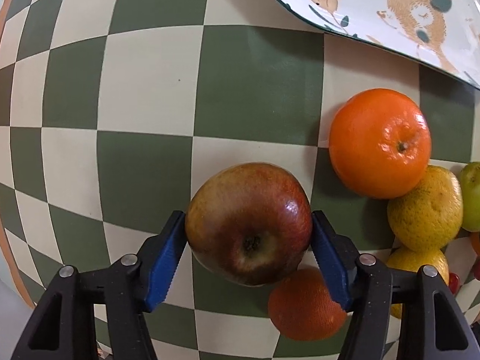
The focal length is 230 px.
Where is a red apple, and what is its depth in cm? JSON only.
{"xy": [248, 223], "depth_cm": 8.9}
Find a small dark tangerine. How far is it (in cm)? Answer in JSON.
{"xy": [304, 305], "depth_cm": 11.1}
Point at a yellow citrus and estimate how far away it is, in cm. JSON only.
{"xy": [424, 210], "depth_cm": 9.9}
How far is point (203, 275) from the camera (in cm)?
15.8
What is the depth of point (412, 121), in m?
0.092
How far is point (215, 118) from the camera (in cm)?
14.2
